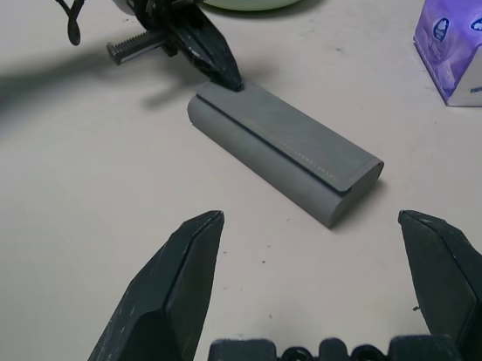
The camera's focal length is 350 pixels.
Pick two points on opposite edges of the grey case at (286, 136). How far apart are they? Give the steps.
True span ≈ 5.7 cm
Opposite edges: (258, 173), (303, 114)
Span in pixels = √((303 - 258)² + (173 - 114)²) = 74 px
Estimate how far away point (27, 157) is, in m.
0.25
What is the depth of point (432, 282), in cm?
9.8
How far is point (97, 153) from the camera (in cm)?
26.1
